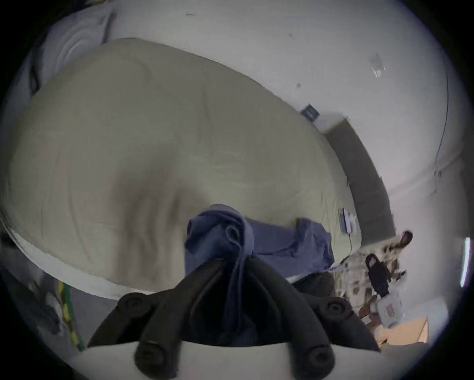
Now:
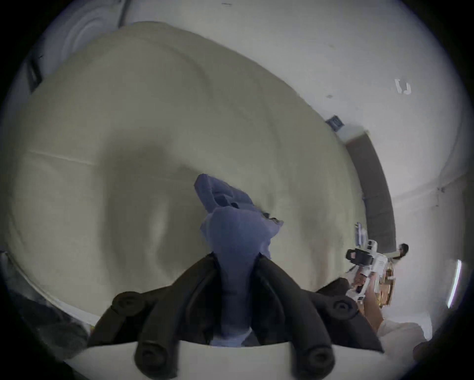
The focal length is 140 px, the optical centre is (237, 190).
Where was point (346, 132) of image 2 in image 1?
[324, 122]
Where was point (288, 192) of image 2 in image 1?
[203, 152]
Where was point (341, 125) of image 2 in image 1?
[317, 114]
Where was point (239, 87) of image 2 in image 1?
[178, 79]
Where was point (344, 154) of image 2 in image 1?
[321, 142]
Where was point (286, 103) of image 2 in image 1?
[237, 90]
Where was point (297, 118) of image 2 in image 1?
[248, 101]
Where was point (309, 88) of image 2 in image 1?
[274, 80]
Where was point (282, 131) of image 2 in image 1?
[216, 107]
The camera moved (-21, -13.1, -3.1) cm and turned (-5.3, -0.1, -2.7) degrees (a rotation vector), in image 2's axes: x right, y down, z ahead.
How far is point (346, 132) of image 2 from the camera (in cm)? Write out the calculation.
Same point in image 1: (324, 122)
Lens distortion: too large to triangulate
Depth by eye ≈ 108.6 cm
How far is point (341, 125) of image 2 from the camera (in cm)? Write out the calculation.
Same point in image 1: (317, 114)
Lens distortion: too large to triangulate
Depth by eye ≈ 101.4 cm
